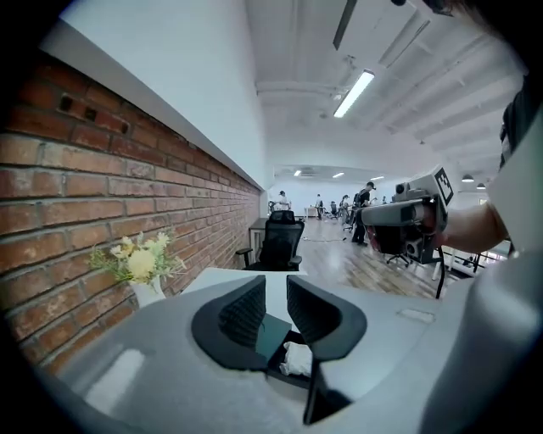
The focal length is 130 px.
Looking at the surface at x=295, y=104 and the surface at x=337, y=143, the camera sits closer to the surface at x=295, y=104.
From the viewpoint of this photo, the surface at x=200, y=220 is 66.5 centimetres away.
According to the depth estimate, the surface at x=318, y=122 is 267.5 centimetres from the camera.
